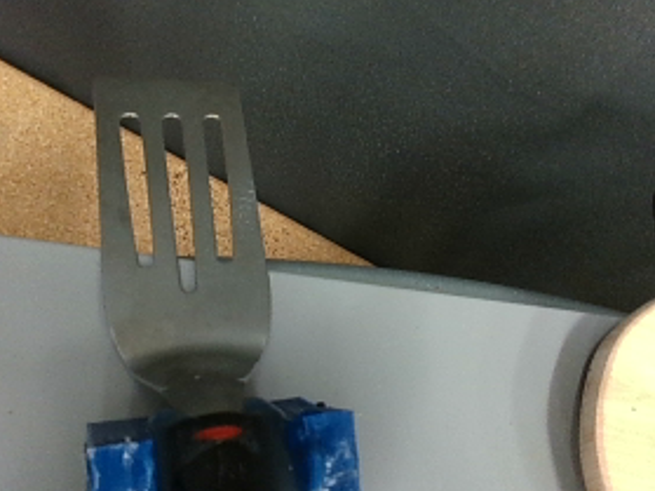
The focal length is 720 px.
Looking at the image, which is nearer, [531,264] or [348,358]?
[348,358]

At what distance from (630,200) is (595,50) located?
0.09m

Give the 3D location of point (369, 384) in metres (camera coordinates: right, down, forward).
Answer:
(0.011, 0.037, 0.188)

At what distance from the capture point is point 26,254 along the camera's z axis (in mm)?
176

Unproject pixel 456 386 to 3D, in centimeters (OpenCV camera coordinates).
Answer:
(3.5, 3.8, 19.5)

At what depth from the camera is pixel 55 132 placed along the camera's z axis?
0.45 metres

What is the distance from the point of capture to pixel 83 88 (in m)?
0.44

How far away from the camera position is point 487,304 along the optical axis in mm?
208

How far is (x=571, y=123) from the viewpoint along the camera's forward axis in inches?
12.60

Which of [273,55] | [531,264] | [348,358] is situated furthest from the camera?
[531,264]

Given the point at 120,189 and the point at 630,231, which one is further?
the point at 630,231

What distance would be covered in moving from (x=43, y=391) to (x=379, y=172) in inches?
10.31

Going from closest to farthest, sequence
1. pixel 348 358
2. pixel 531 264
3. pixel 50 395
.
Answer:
1. pixel 50 395
2. pixel 348 358
3. pixel 531 264

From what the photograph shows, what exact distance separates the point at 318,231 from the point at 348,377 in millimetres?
291

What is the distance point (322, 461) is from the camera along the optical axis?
0.13 m

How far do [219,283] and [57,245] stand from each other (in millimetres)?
41

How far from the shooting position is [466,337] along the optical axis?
202 mm

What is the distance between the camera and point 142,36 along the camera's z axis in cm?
38.0

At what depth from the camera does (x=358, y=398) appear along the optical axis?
186mm

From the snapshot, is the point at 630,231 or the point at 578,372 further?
the point at 630,231

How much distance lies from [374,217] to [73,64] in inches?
7.77

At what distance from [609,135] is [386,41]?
0.11 meters

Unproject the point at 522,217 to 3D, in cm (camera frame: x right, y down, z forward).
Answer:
(10.5, -1.5, 38.7)
